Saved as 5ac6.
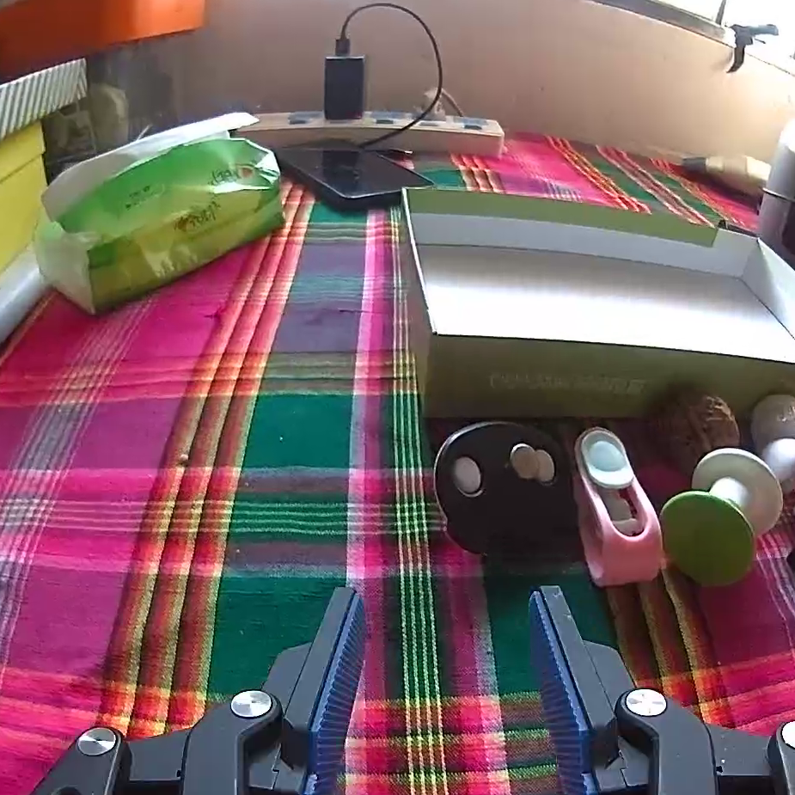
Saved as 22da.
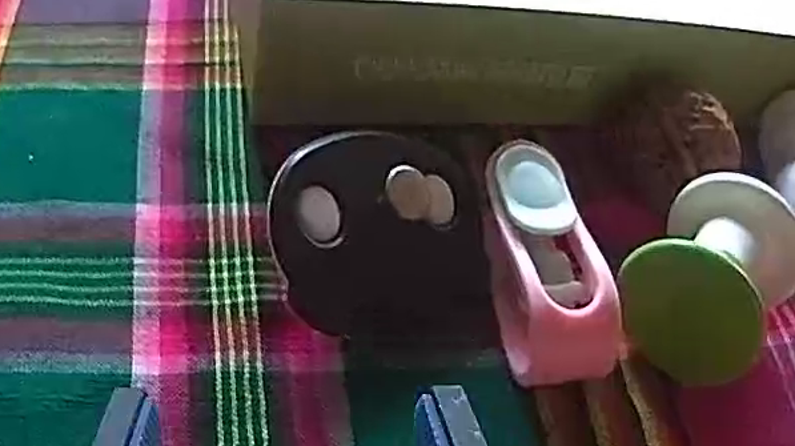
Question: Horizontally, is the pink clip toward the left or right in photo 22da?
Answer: right

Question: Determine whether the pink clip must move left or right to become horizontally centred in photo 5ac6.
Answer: left

